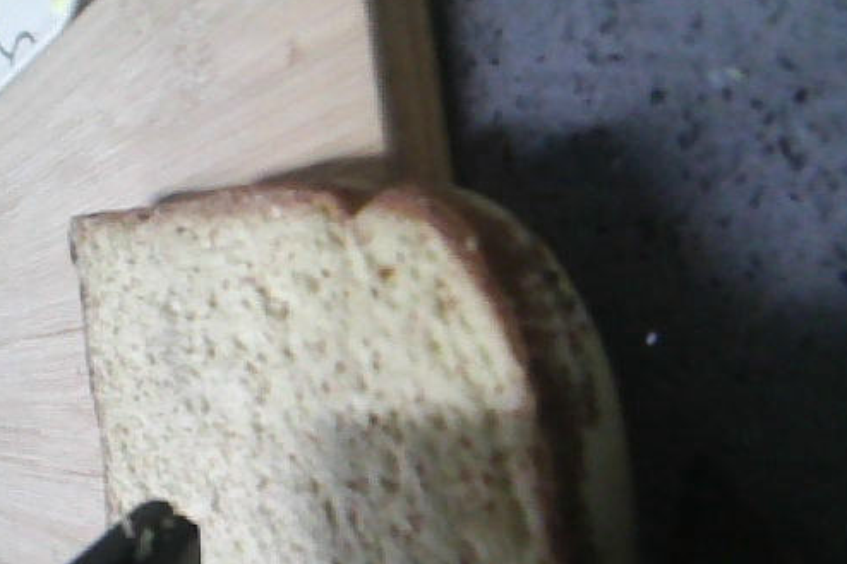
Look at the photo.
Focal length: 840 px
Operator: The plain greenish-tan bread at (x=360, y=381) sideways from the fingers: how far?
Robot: 1.1 cm to the left
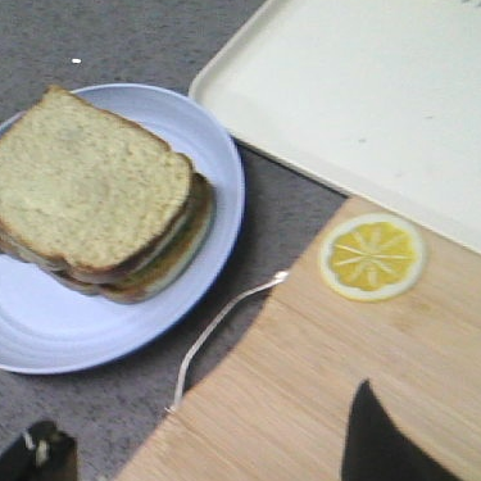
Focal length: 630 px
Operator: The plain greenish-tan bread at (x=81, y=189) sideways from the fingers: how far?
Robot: 7.3 cm to the left
